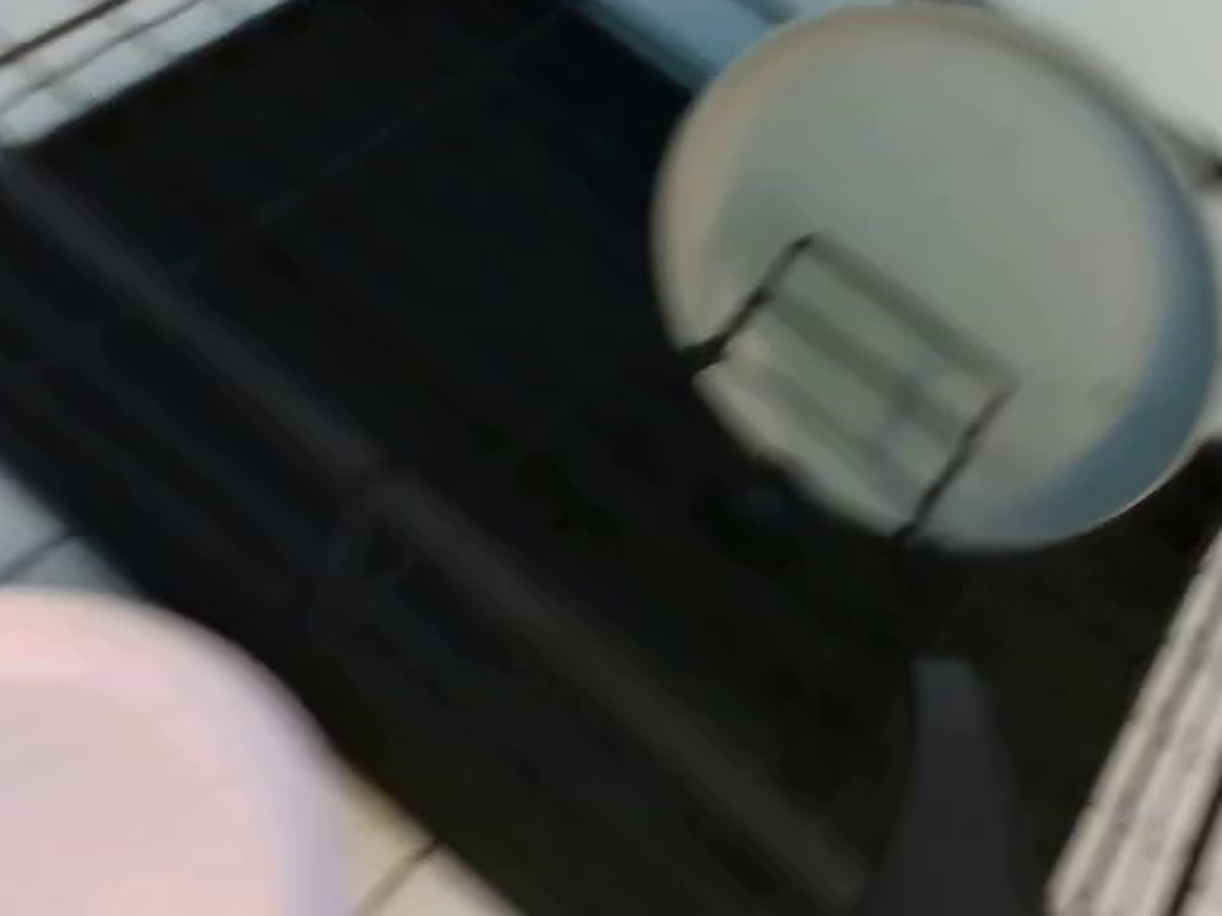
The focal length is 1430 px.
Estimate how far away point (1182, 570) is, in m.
0.544
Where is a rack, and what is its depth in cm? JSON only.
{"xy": [300, 252], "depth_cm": 50.0}
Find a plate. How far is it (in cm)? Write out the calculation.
Pixel: (962, 231)
Edge pixels: (709, 88), (1180, 459)
Size in pixels = sqrt((1180 - 709)^2 + (459 - 88)^2) = 600 px
Physical size ≈ 20.0 cm
Distance = focal length * physical size / size in pixels = 1430 * 20.0 / 600 = 47.7 cm
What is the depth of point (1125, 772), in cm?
49.6
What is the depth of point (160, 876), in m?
0.361
